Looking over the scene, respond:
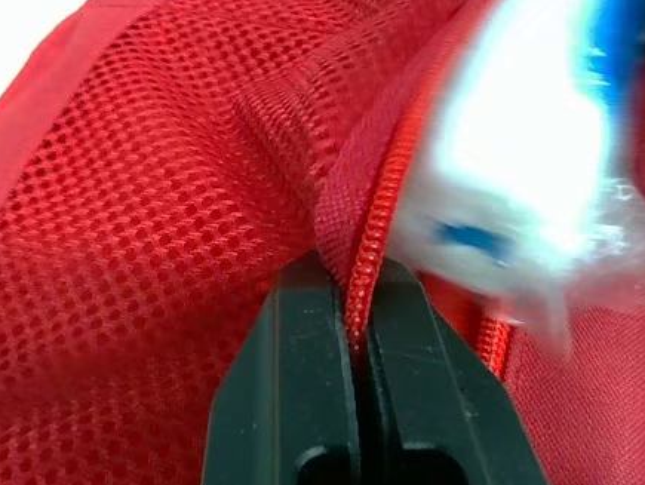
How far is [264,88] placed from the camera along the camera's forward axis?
127 millimetres

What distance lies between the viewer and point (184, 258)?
10.5 cm

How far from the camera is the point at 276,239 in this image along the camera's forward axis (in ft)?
0.337

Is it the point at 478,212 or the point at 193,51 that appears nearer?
the point at 478,212

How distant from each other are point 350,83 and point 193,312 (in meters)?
0.051

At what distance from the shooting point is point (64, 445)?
0.095 m

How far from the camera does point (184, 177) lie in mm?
115

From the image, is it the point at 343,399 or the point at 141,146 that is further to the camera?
the point at 141,146

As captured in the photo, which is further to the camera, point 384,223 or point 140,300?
point 140,300

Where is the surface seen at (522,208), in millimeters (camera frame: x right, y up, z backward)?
(30, 5, -91)

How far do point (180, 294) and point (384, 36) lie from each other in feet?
0.227

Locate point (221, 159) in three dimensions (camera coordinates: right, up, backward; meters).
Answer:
(-0.021, 0.017, -0.119)

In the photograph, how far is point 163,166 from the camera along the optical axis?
0.116 meters

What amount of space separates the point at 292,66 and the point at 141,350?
0.230 feet

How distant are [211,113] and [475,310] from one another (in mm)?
70

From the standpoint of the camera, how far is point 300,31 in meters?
0.140

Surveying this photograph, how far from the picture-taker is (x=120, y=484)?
8.9 centimetres

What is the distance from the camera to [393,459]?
0.194 feet

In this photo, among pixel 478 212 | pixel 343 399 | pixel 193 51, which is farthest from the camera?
pixel 193 51

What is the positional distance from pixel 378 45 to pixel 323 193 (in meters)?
0.051

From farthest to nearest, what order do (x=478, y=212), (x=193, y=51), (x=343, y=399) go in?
(x=193, y=51) > (x=478, y=212) > (x=343, y=399)

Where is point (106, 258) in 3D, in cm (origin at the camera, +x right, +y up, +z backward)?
(-4.1, -0.3, -10.8)
